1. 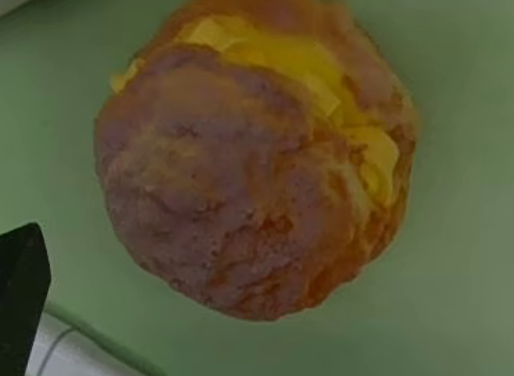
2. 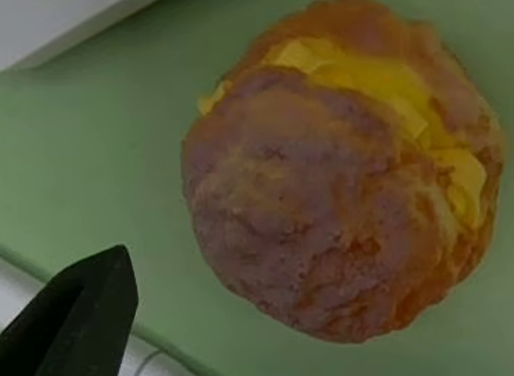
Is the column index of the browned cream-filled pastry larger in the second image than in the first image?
yes
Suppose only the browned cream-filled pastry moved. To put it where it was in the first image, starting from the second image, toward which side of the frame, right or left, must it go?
left
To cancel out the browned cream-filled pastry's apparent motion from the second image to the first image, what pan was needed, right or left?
left
